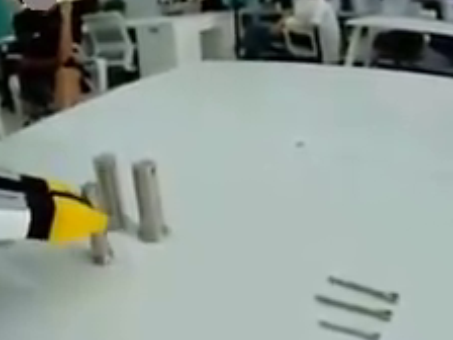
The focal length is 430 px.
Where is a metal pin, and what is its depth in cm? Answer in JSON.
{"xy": [152, 227], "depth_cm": 34.5}
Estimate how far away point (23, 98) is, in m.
2.312
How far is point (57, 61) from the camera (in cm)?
213.1
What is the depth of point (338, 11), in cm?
465.7
